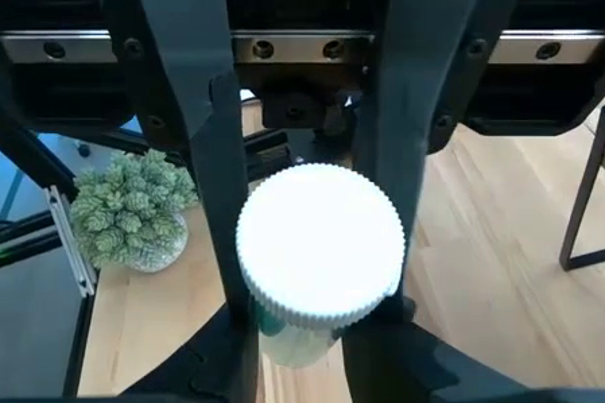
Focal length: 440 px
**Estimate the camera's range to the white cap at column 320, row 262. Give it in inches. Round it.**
about 3 inches

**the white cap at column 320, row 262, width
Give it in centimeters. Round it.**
about 3 centimeters

